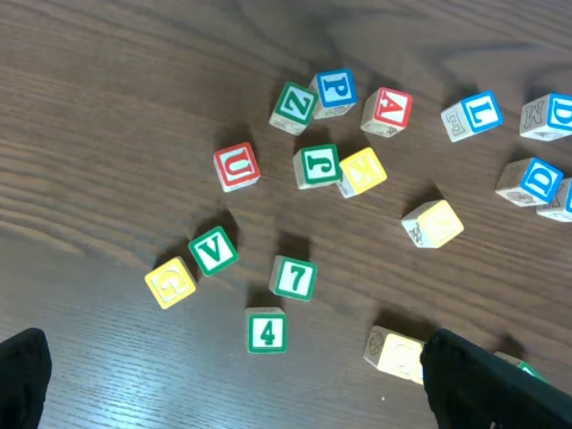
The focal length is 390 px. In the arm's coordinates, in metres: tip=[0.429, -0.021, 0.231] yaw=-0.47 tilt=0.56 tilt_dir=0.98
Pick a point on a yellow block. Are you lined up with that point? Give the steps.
Yellow block: at (171, 280)
Where the gripper would land: (210, 281)
Error right in the image ≈ -0.031 m
Error up in the image ≈ 0.002 m
Image right, in the arm's axes = (cos(yaw), sin(yaw)) = (cos(-0.47), sin(-0.47)) = (0.892, -0.453)
Image up, in the arm's axes = (-sin(yaw), cos(yaw)) = (0.453, 0.892)
Move = error right × image right + error up × image up = -0.031 × (0.892, -0.453) + 0.002 × (0.453, 0.892) = (-0.027, 0.016) m
Target = tip + move = (0.429, -0.021) + (-0.027, 0.016) = (0.402, -0.005) m
Length of the move = √((-0.027)² + 0.016²) = 0.031 m
Lined up (within 0.02 m)? 0.031 ≥ 0.02, so no
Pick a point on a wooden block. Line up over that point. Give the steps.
Wooden block: at (552, 113)
Where the gripper would land: (210, 281)
Error right in the image ≈ 0.288 m
Error up in the image ≈ 0.144 m
Image right, in the arm's axes = (cos(yaw), sin(yaw)) = (cos(-0.47), sin(-0.47)) = (0.892, -0.453)
Image up, in the arm's axes = (-sin(yaw), cos(yaw)) = (0.453, 0.892)
Move = error right × image right + error up × image up = 0.288 × (0.892, -0.453) + 0.144 × (0.453, 0.892) = (0.322, -0.002) m
Target = tip + move = (0.429, -0.021) + (0.322, -0.002) = (0.751, -0.023) m
Length of the move = √(0.322² + (-0.002)²) = 0.322 m
Already lined up (within 0.02 m)? 0.322 ≥ 0.02, so no
